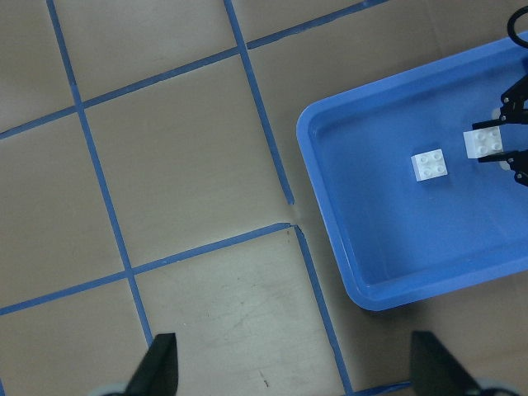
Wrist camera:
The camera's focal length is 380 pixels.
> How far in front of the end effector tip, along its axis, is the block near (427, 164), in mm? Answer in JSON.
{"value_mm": 313}
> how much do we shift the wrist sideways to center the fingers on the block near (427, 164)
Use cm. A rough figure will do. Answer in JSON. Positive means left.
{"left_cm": -18}
